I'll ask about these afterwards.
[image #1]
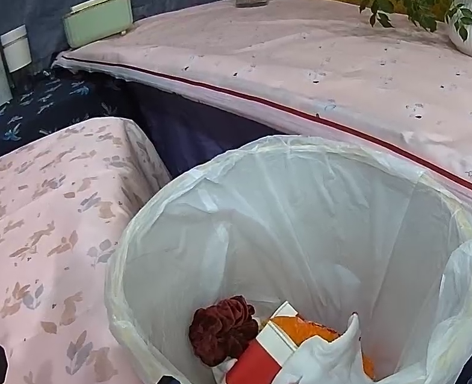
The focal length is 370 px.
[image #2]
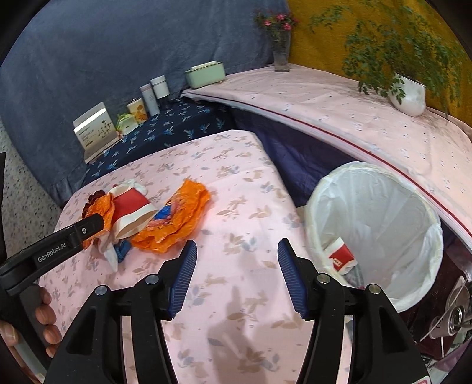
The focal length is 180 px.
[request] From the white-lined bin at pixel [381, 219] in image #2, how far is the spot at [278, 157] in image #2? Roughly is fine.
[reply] 54 cm
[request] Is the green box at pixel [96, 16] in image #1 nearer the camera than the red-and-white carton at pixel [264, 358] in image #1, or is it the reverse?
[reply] the red-and-white carton
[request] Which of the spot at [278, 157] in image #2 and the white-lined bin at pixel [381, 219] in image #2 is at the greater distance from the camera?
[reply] the spot at [278, 157] in image #2
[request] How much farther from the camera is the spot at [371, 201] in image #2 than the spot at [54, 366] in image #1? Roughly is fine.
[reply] 11 cm
